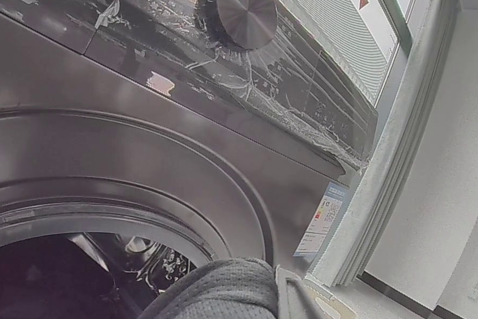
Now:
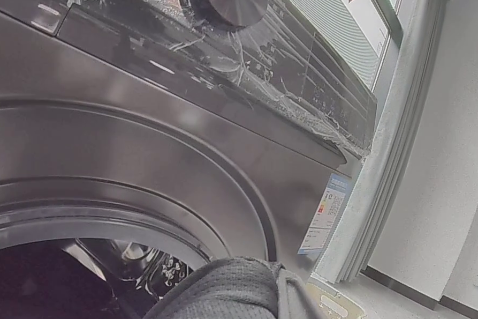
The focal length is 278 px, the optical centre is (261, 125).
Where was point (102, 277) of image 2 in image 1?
[105, 267]
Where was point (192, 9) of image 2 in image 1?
[208, 32]
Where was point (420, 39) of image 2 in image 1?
[428, 50]
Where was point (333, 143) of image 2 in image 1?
[332, 155]
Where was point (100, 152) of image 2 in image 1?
[119, 157]
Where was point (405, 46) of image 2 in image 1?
[414, 55]
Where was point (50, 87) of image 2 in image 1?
[77, 99]
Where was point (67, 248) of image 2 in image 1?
[73, 239]
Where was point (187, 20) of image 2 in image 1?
[202, 42]
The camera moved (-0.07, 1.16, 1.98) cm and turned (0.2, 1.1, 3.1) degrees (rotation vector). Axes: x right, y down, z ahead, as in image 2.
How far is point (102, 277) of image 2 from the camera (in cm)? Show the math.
In image 1: (105, 267)
Lens distortion: too large to triangulate
Depth ≈ 46.2 cm
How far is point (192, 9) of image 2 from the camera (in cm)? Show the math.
In image 1: (208, 32)
Lens distortion: too large to triangulate
Depth ≈ 16.5 cm
